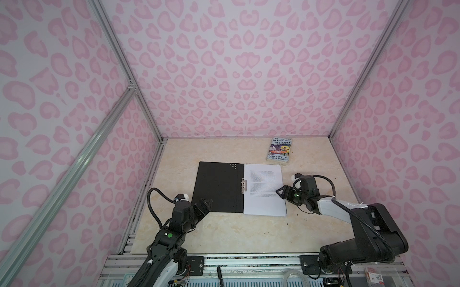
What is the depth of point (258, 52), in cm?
86.6
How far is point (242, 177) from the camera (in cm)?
102.4
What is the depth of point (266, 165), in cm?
108.2
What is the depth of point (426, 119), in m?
0.660
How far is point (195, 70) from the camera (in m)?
0.928
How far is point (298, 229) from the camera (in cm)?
84.7
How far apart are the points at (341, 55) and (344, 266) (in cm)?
95.4
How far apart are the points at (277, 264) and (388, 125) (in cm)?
79.9
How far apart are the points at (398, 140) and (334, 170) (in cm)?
35.2
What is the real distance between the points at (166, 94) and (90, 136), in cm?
45.2
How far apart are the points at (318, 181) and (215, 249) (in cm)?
65.3
